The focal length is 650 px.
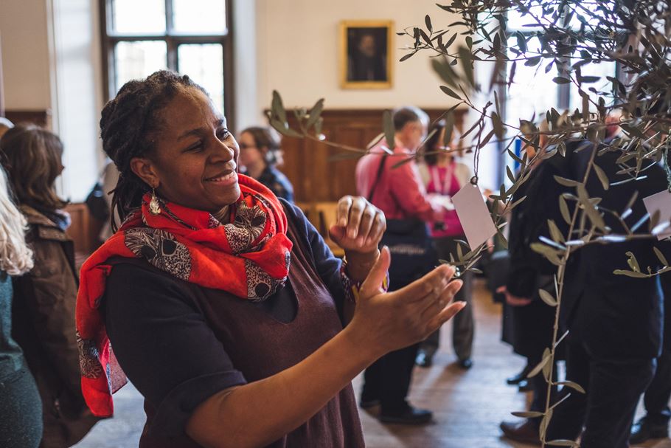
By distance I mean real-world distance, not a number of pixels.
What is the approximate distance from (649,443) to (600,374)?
1280 millimetres

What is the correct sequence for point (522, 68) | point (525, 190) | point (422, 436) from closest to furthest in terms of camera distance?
point (522, 68)
point (525, 190)
point (422, 436)

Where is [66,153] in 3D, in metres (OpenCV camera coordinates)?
(-2.80, -0.73, 6.77)

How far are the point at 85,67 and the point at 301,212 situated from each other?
671 cm

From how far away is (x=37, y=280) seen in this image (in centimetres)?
216

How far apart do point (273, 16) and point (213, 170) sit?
6.09 meters

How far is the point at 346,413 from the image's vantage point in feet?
4.35

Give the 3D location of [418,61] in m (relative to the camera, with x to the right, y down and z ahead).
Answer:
(0.88, -1.72, 6.90)

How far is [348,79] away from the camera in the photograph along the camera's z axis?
22.7 ft

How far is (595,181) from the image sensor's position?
2023mm

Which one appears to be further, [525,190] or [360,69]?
[360,69]

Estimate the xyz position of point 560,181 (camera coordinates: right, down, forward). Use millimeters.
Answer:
(269, -50, 778)

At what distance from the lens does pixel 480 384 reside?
13.2 ft

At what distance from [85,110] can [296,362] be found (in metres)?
6.80

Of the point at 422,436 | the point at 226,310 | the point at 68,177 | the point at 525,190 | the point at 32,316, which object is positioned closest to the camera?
the point at 226,310

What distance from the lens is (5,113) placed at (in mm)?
6820

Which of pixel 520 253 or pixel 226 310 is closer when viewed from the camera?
pixel 226 310

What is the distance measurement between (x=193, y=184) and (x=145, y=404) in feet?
1.31

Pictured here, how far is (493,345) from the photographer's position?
4.81 m

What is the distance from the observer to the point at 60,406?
2.22m

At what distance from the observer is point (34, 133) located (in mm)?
2416

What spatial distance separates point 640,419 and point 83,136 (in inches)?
239

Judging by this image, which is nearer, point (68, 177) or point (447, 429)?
point (447, 429)
